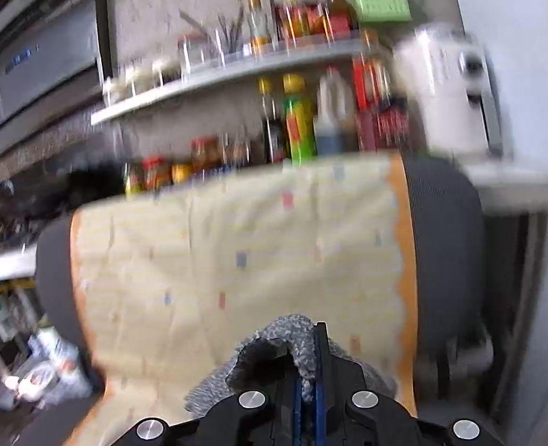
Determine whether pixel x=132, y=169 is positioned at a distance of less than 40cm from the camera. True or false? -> False.
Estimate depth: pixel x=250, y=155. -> That's 86.3cm.
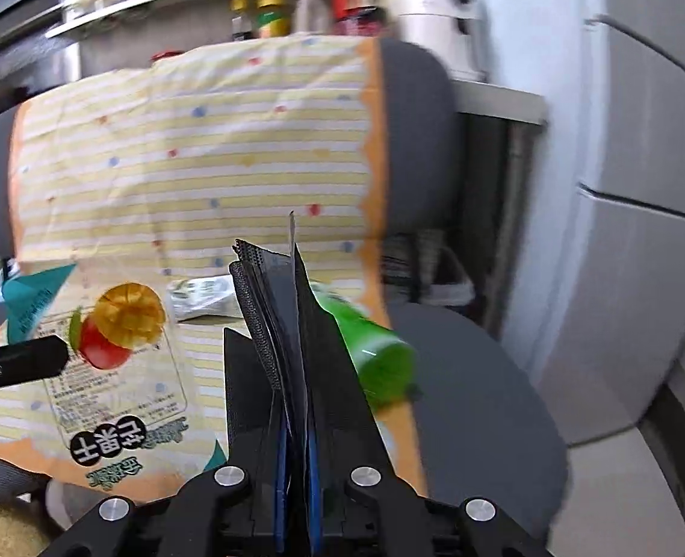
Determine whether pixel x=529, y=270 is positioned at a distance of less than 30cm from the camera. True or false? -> False.
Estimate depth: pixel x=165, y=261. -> That's 46.7cm.
